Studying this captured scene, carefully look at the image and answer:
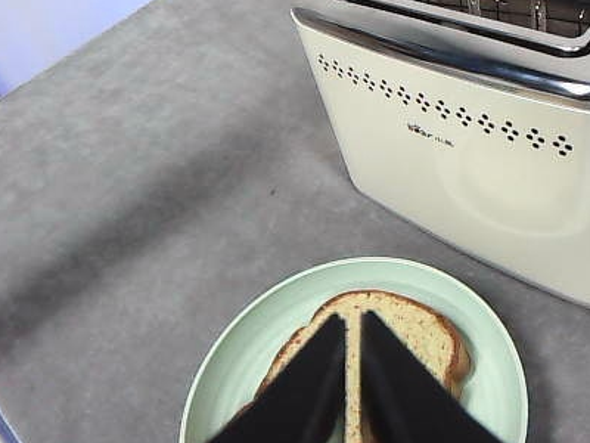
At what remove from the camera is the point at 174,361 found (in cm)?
47.5

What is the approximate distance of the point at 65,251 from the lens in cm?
58.4

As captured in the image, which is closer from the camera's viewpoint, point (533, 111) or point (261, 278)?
point (533, 111)

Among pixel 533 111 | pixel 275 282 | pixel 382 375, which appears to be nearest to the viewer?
pixel 382 375

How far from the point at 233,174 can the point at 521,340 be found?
0.945 ft

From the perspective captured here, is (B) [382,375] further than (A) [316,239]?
No

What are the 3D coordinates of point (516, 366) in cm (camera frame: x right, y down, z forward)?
(12.6, 8.2, 37.6)

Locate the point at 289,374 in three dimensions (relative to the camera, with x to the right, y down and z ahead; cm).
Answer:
(-0.1, 2.2, 9.8)

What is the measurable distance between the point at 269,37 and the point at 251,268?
1.039 feet

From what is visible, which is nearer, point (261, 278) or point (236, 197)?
point (261, 278)

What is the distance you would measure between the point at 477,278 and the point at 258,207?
193 mm

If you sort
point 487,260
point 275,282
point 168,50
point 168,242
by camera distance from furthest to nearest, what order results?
point 168,50 > point 168,242 > point 275,282 > point 487,260

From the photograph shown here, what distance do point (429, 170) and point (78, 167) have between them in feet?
1.29

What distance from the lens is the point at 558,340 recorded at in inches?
15.54

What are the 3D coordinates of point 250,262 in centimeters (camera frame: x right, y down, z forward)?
(-3.4, 3.1, 51.3)

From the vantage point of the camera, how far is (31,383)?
50.0 cm

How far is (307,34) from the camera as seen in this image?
0.40 metres

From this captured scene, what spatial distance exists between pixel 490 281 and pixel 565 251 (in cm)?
8.4

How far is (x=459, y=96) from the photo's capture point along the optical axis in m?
0.33

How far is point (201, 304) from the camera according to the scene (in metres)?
0.50

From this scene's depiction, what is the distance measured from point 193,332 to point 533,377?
232 millimetres

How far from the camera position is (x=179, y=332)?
489 mm

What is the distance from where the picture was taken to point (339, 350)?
0.11 meters
